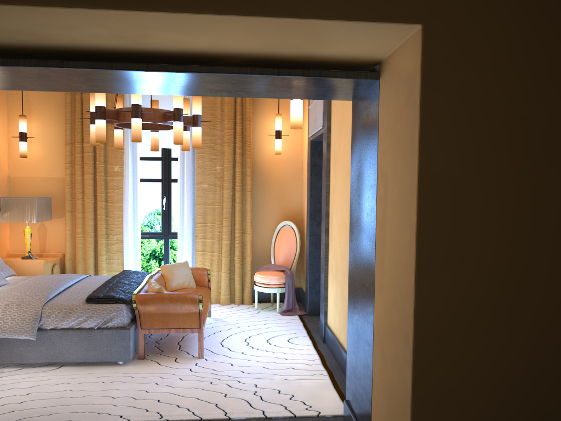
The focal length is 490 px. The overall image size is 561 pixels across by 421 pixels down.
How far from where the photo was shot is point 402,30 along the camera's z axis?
2.00m

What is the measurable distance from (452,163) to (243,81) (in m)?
1.18

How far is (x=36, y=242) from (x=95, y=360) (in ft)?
9.69

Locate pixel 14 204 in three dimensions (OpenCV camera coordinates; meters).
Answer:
(-3.14, -0.20, 5.74)

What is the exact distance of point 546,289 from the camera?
6.67 ft

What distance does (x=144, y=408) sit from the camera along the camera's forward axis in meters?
3.40

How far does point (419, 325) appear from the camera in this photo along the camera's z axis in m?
1.99

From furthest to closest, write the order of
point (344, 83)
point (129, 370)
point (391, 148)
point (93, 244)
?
point (93, 244), point (129, 370), point (344, 83), point (391, 148)

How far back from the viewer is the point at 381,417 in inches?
95.0

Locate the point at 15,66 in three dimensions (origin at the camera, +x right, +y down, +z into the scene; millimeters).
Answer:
(-1260, -731, 2305)

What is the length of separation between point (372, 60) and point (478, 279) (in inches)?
46.6

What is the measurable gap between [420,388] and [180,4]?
1794 mm

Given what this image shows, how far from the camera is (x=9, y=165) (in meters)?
6.36

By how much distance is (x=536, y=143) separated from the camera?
199 centimetres

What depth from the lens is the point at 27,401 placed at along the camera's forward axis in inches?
137

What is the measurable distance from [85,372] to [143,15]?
320 cm

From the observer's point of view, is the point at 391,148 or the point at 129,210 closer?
the point at 391,148

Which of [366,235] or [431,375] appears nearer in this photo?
[431,375]

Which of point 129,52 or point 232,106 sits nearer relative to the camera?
point 129,52

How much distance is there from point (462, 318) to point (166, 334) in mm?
3796

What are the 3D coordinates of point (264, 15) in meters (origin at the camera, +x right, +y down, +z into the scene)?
(-0.06, -0.78, 1.86)

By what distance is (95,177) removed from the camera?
6342 mm

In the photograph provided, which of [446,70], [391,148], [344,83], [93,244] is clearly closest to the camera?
[446,70]
